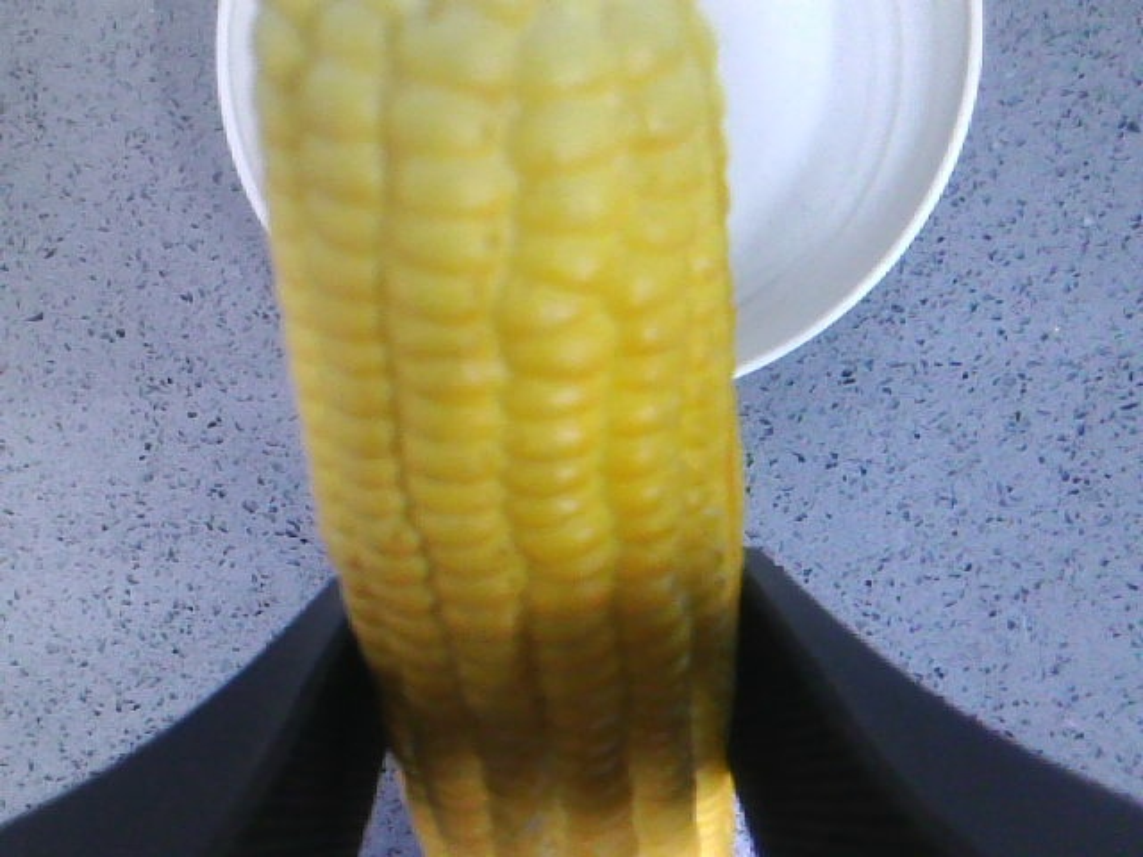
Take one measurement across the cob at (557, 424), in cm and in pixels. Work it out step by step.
Real span ≈ 4.3 cm
Endpoints: (305, 438), (737, 415)
Apparent span = √((737 − 305)² + (438 − 415)²) = 433 px
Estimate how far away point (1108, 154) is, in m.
0.24
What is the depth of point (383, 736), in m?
0.08
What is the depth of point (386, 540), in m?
0.08
